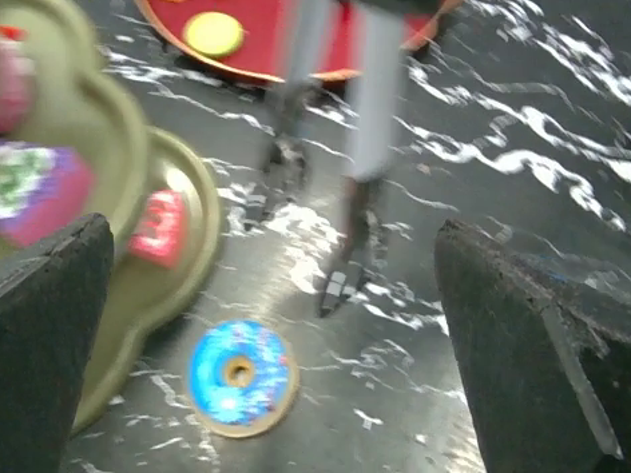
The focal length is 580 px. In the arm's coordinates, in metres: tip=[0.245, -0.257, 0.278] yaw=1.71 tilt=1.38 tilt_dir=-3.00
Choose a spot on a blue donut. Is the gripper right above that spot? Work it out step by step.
Blue donut: at (239, 374)
Spot straight below the gripper: (282, 369)
Gap right in the picture ≈ -0.026 m
Gap up in the picture ≈ -0.001 m
Picture right, in the arm's axes = (cos(yaw), sin(yaw)) = (cos(1.71), sin(1.71)) = (-0.139, 0.990)
Picture up, in the arm's axes = (-sin(yaw), cos(yaw)) = (-0.990, -0.139)
Move = gap right · picture right + gap up · picture up = -0.026 · (-0.139, 0.990) + (-0.001) · (-0.990, -0.139) = (0.005, -0.026) m
Goal = tip + move = (0.245, -0.257) + (0.005, -0.026) = (0.250, -0.283) m
Length of the move = √(0.005² + (-0.026)²) = 0.026 m
Lined up (within 0.02 m)? 0.026 ≥ 0.02, so no
